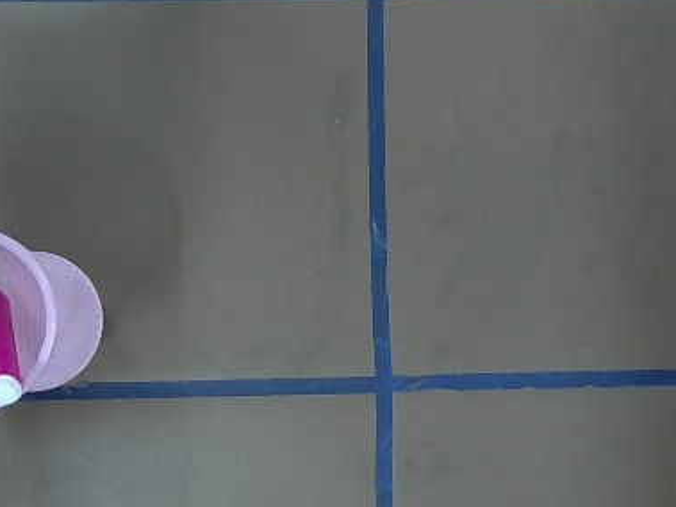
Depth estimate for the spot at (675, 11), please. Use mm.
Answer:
~514 mm
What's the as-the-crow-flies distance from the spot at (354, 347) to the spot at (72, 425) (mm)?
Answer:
~173 mm
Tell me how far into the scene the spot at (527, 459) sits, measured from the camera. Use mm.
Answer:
~489 mm
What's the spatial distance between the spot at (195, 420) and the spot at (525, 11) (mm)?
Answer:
~317 mm
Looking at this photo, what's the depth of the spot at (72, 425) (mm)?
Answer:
~487 mm
